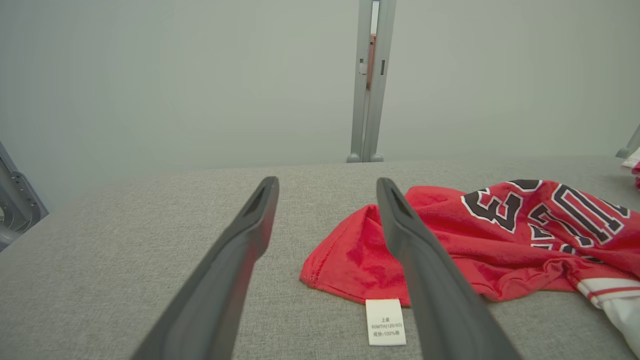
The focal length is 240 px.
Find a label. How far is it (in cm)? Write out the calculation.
Position in the image: (385, 323)
Opposite edges: (367, 323), (403, 320)
Size in the image = √((403 − 367)² + (323 − 320)²) = 36 px
Real size ≈ 2.6 cm
Distance = focal length × real size / size in the image = 240 × 2.6 / 36 = 17.3 cm
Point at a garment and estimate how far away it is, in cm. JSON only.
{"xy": [532, 235], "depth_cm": 23.8}
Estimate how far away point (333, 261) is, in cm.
20.8
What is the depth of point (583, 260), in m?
0.20
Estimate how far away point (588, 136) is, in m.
0.75
